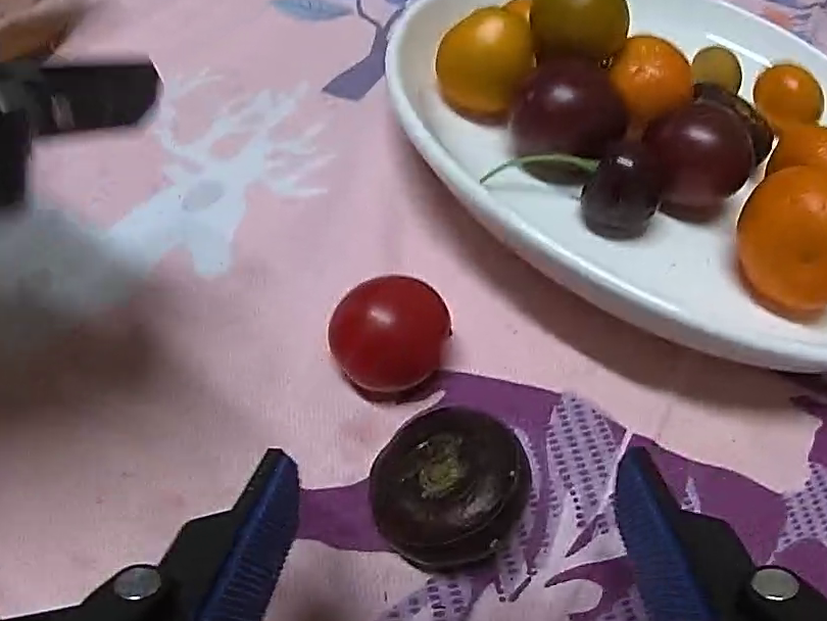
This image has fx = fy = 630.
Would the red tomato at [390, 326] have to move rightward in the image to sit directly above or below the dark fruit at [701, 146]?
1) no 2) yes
2
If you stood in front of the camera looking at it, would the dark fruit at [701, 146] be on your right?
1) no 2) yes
1
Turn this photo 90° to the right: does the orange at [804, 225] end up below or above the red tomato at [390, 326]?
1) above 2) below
2
